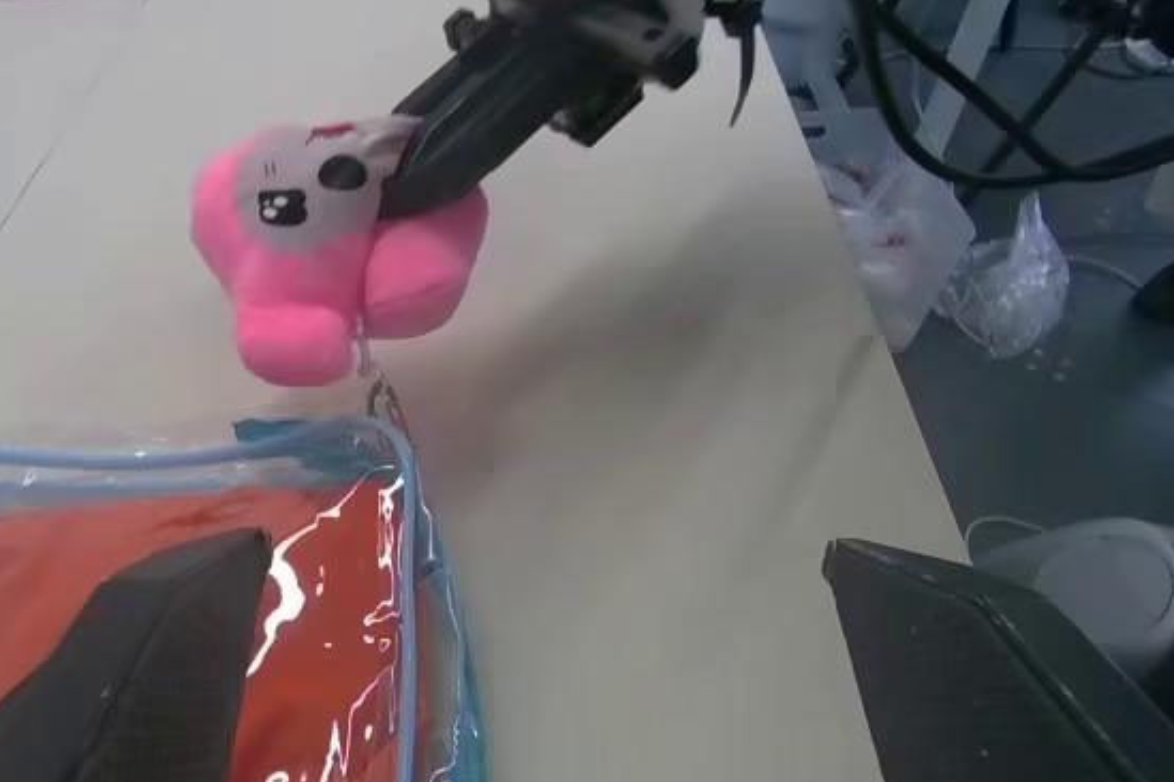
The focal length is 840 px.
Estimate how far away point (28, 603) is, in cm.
25.9
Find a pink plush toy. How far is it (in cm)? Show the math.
Position in the image: (319, 276)
Edge pixels: (287, 126), (392, 336)
Span in the image = sqrt((392 - 287)^2 + (336 - 126)^2) = 235 px
Actual span ≈ 6.4 cm
Depth = focal length * actual span / span in the image = 840 * 6.4 / 235 = 22.9 cm
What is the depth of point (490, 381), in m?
0.317
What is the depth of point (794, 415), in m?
0.302
